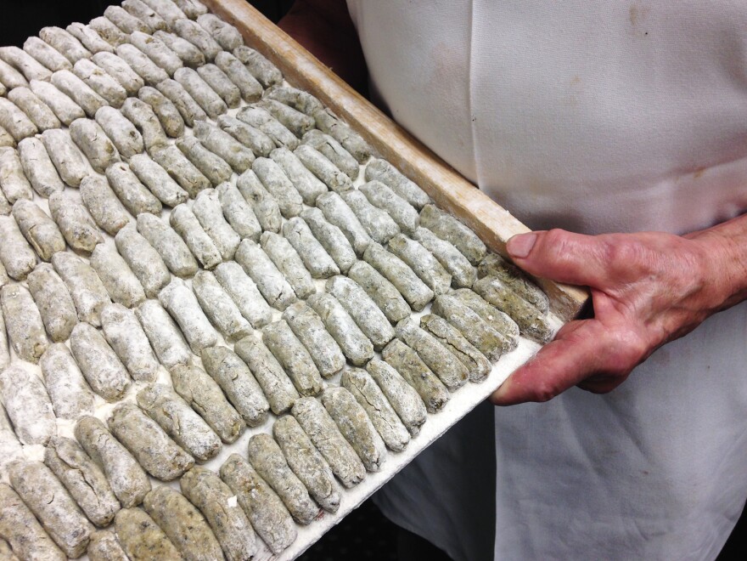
| measured depth of the flour-dusted dumpling at pixel x=306, y=462 | 47.2 centimetres |
